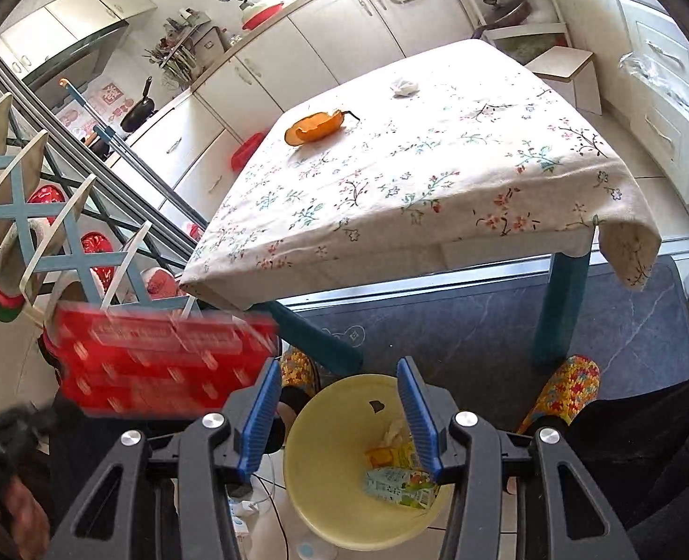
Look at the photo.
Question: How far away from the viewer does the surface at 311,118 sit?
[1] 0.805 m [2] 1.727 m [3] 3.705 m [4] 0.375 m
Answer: [4] 0.375 m

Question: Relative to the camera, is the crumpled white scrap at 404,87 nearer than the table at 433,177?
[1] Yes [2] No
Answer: [2] No

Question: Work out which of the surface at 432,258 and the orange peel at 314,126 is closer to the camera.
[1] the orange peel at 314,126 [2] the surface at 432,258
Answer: [2] the surface at 432,258

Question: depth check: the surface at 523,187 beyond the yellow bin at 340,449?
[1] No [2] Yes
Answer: [1] No

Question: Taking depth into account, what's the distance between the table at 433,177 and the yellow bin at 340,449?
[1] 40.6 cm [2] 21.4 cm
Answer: [1] 40.6 cm

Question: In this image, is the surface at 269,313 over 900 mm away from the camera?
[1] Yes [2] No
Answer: [2] No

